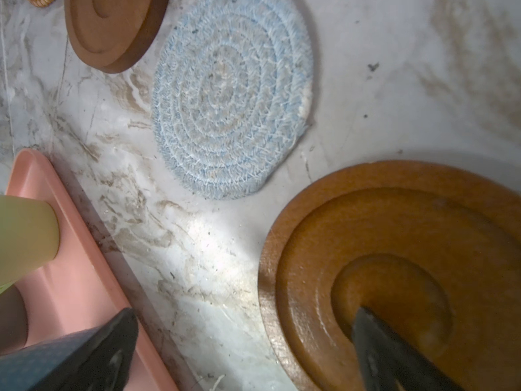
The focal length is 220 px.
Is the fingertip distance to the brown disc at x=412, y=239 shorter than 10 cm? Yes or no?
Yes

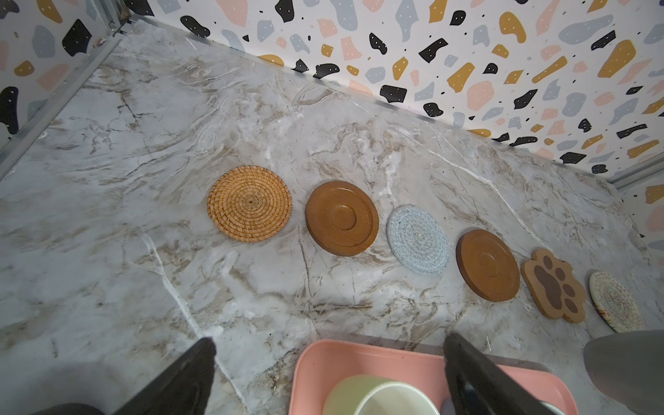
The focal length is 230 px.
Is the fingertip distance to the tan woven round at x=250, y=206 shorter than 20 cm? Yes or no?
No

